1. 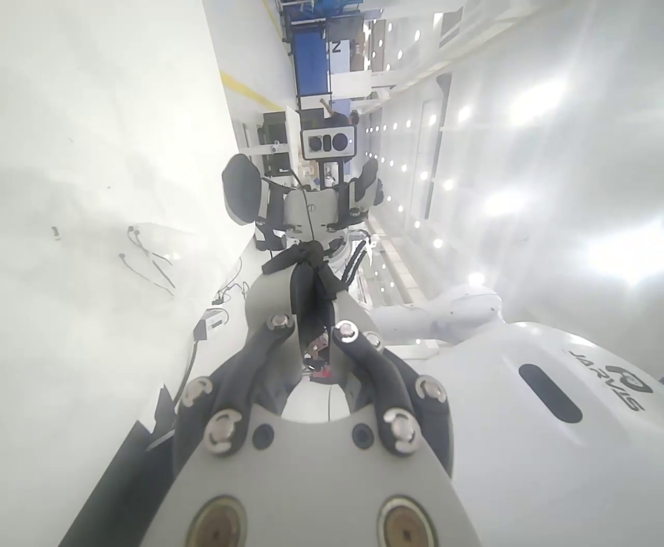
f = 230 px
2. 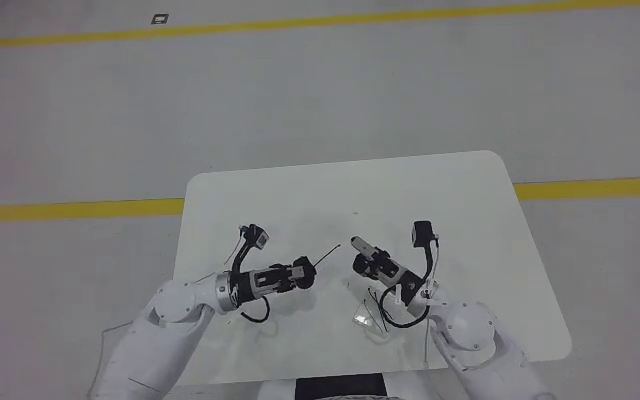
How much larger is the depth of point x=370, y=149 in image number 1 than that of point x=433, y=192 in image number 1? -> 1.26 m
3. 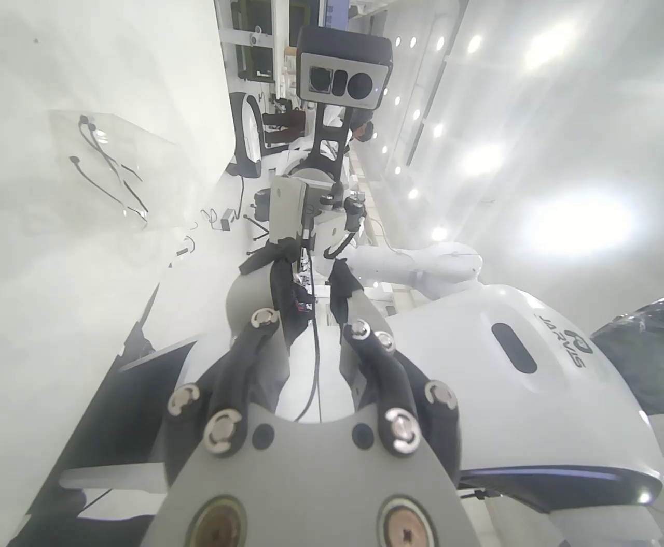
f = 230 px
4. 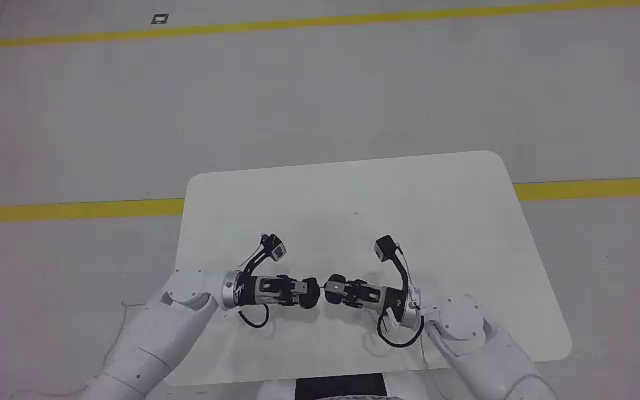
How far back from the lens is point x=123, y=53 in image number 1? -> 0.28 m
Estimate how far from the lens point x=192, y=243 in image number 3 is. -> 1.64 m
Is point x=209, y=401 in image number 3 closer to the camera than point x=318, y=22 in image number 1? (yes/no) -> Yes
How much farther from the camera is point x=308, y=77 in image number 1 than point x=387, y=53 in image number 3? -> 4.92 m
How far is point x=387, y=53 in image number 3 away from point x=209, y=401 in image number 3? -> 0.22 m
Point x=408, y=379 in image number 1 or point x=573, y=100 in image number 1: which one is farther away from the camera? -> Point x=573, y=100 in image number 1
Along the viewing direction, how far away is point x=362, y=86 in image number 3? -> 0.17 m
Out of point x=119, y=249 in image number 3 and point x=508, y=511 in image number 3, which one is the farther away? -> Point x=508, y=511 in image number 3
